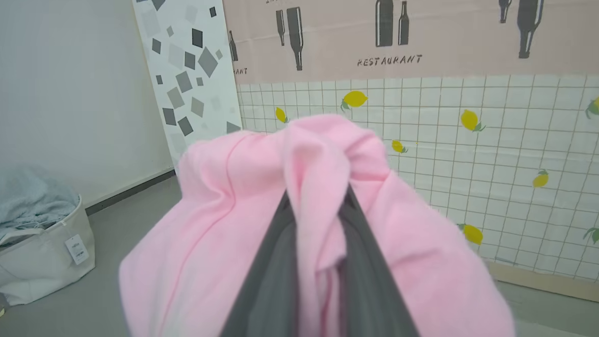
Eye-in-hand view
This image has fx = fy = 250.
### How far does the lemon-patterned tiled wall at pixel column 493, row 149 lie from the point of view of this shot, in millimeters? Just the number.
617

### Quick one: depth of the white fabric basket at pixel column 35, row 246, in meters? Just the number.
0.870

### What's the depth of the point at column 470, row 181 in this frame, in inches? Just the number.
26.6

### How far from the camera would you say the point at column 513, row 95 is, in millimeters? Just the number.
554

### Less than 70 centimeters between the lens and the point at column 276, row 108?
No.

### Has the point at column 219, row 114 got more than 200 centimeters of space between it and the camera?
No.

